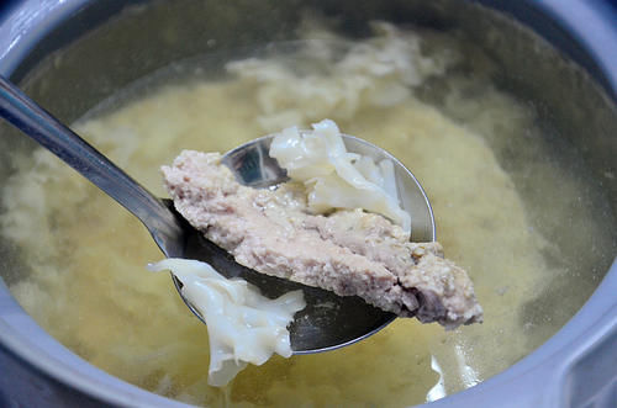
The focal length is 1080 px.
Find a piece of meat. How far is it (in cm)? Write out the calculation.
Location: (321, 244)
Endpoints: (165, 180), (481, 311)
Size in pixels = √((481 − 165)² + (311 − 180)²) = 342 px
Real size ≈ 9.0 cm
Distance = focal length × real size / size in pixels = 1080 × 9.0 / 342 = 28.4 cm
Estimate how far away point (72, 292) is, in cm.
31.1
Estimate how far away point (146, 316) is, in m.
0.31
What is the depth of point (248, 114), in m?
0.35
